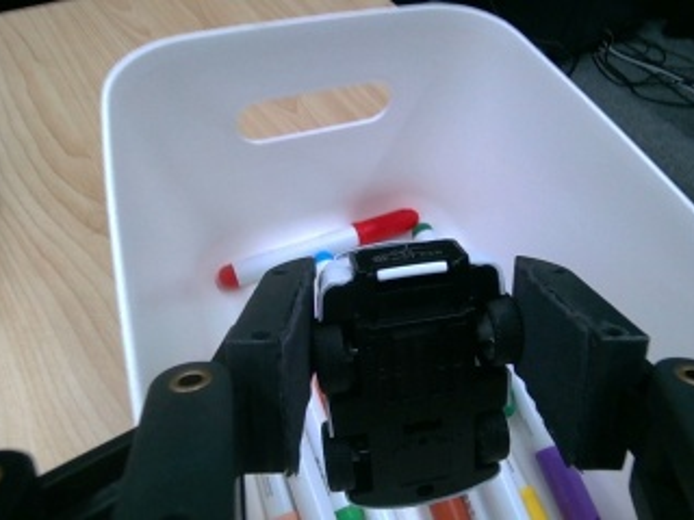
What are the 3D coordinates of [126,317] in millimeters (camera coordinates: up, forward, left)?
(-15, 123, 56)

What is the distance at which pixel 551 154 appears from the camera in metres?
0.211

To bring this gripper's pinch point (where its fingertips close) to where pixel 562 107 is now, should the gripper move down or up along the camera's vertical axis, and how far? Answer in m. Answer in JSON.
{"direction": "up", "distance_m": 0.072}

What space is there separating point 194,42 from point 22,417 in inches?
8.23

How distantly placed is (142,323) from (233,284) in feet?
0.508

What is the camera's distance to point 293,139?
25.5cm

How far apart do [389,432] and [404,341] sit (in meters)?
0.020

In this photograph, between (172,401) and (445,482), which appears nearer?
(172,401)

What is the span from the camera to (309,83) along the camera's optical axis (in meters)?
0.230

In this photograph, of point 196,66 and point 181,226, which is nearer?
point 196,66

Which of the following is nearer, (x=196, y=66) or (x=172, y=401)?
(x=172, y=401)

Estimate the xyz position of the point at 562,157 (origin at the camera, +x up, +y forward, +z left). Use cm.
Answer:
(4.6, 20.5, -9.7)

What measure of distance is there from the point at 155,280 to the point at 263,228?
13.4 centimetres

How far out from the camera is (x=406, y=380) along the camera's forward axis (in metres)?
0.094

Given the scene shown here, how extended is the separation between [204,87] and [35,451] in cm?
19.9

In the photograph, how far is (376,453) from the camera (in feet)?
0.318

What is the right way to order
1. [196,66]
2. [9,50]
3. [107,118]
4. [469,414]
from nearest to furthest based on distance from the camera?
[469,414]
[107,118]
[196,66]
[9,50]

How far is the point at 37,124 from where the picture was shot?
1.227ft

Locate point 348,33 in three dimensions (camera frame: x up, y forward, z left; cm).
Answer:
(10.4, 21.6, -0.1)

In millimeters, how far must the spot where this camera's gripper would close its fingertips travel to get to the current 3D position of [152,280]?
99

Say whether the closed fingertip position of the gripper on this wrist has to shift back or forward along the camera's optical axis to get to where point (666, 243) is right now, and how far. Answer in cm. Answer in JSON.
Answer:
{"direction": "forward", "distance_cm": 5.5}

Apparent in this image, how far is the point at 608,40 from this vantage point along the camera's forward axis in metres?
1.626

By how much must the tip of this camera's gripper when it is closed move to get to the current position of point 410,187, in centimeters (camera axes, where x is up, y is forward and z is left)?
(5.4, 19.7, -2.7)

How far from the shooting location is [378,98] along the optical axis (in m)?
0.413

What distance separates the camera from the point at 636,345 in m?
0.067

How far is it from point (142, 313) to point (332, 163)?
0.167m

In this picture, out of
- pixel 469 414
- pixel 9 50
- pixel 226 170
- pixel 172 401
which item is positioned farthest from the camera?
pixel 9 50
